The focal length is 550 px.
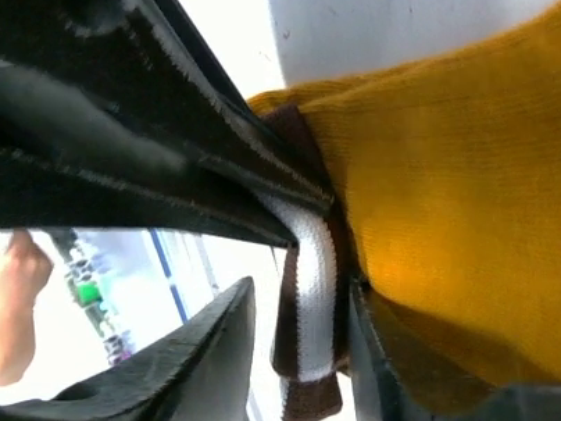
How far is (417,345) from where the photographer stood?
9.5 cm

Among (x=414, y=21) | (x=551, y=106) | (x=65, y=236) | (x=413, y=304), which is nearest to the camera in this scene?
(x=551, y=106)

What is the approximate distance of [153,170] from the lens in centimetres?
9.8

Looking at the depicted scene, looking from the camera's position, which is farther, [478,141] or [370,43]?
[370,43]

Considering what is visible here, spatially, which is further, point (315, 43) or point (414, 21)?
point (315, 43)

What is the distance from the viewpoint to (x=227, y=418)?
4.64 inches

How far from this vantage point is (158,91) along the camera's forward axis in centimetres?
8.6

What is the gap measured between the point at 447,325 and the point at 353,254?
0.103 feet

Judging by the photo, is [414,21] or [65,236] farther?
[65,236]

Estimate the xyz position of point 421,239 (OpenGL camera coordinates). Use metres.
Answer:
(0.030, -0.006, -0.115)

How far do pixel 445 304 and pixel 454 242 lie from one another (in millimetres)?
17

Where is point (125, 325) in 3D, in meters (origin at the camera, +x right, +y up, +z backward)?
(-0.198, -0.149, -0.713)

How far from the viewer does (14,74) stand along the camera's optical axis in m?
0.075

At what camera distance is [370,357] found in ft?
0.322

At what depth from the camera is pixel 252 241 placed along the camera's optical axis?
0.407 feet

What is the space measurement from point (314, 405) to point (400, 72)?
0.293 feet

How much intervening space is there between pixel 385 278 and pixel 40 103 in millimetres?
84

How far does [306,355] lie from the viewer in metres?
0.139

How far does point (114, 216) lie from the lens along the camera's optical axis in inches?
3.80

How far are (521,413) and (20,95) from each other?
72mm

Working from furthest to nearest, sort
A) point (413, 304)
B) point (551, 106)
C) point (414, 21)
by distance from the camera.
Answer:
point (413, 304), point (414, 21), point (551, 106)

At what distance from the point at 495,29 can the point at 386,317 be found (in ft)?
0.192

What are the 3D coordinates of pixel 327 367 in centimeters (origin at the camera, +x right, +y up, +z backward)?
(1.2, -4.1, -14.1)
